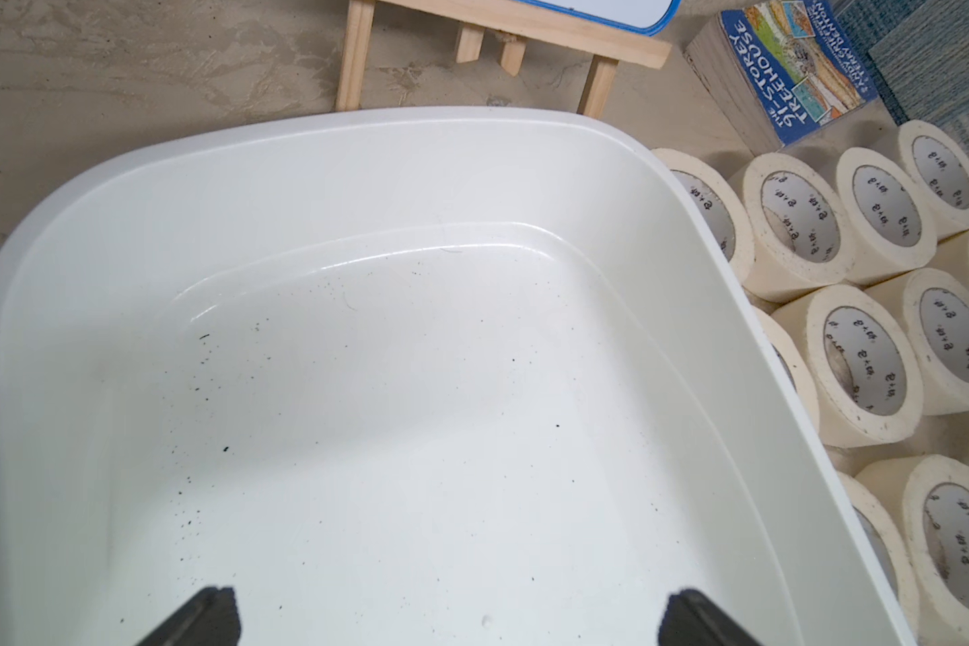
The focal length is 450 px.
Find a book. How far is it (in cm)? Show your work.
Pixel: (773, 56)
Edge pixels: (745, 8), (815, 131)
Apparent span = √((815 − 745)² + (131 − 8)²) = 142 px
Real span ≈ 13.3 cm
Depth = focal length × real span ÷ apparent span = 450 × 13.3 ÷ 142 = 42.1 cm
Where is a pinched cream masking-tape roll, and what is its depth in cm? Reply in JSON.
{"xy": [943, 320], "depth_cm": 39.0}
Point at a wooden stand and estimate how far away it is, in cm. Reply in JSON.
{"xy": [517, 20], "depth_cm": 25.6}
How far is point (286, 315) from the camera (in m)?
0.256
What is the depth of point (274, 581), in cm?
21.7
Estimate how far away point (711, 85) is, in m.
0.435
